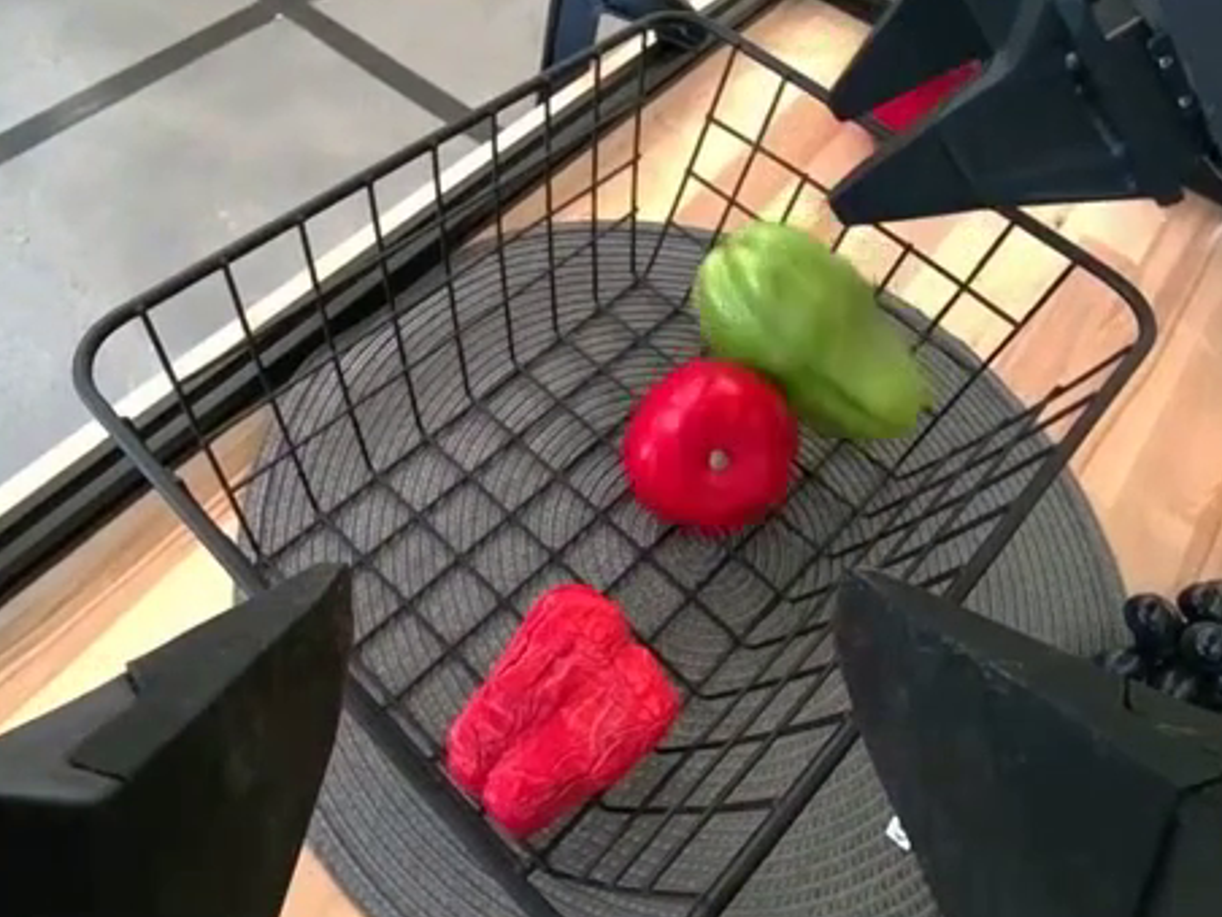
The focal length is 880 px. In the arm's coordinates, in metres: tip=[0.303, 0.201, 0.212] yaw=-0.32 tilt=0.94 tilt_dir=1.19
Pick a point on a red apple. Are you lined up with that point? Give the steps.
Red apple: at (712, 447)
Going straight down, the gripper lands at: (512, 877)
Error right in the picture: about 0.070 m
Error up in the picture: about 0.141 m
Picture right, in the arm's axes = (cos(yaw), sin(yaw)) = (cos(-0.32), sin(-0.32)) = (0.949, -0.315)
Picture up, in the arm's axes = (-sin(yaw), cos(yaw)) = (0.315, 0.949)
Move = error right * picture right + error up * picture up = 0.070 * (0.949, -0.315) + 0.141 * (0.315, 0.949) = (0.111, 0.112) m
New position = tip + move = (0.303, 0.201) + (0.111, 0.112) = (0.414, 0.313) m
Length of the move = sqrt(0.111^2 + 0.112^2) = 0.158 m
Lined up (within 0.02 m)? 0.158 >= 0.02, so no
